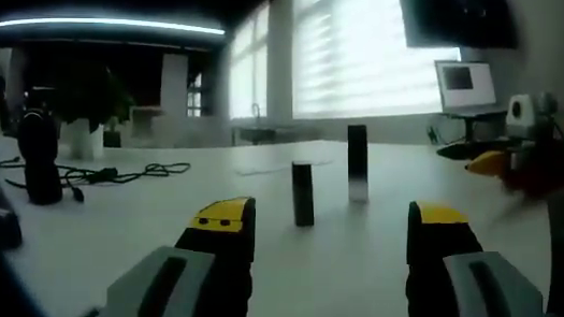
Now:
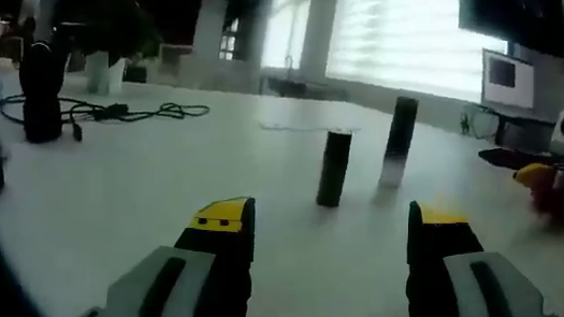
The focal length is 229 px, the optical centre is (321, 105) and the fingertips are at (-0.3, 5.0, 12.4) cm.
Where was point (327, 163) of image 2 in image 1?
[296, 190]
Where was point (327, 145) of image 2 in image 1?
[293, 176]
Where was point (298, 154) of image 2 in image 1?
[275, 191]
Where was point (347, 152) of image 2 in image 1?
[310, 178]
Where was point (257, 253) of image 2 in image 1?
[257, 254]
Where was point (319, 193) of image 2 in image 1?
[295, 217]
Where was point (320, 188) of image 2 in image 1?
[295, 212]
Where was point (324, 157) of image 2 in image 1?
[293, 186]
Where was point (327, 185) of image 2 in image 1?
[300, 208]
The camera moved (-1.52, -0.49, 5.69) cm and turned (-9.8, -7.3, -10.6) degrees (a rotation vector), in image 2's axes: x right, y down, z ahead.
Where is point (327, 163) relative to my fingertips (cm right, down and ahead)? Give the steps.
Same point in image 1: (296, 190)
Lens distortion: too large to triangulate
Depth ≈ 21.4 cm
Right of the camera ≈ 0.6 cm
Down from the camera ≈ 5.6 cm
From the fingertips = (right, down, depth) − fingertips = (0.6, 5.6, 21.4) − (-0.3, 5.0, 12.4) = (0.9, 0.6, 9.0) cm
Between the fingers? no
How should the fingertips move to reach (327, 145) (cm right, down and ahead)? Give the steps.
Same point in image 1: (293, 176)
Lens distortion: too large to triangulate
Depth ≈ 21.6 cm
Right of the camera = (x − centre x) × depth / focal length = (327 − 321) × 21.6 / 229 = 0.6 cm
Down from the camera = (y − centre y) × depth / focal length = (145 − 105) × 21.6 / 229 = 3.8 cm
From the fingertips = (right, down, depth) − fingertips = (0.6, 3.8, 21.6) − (-0.3, 5.0, 12.4) = (0.9, -1.2, 9.2) cm
Between the fingers? no
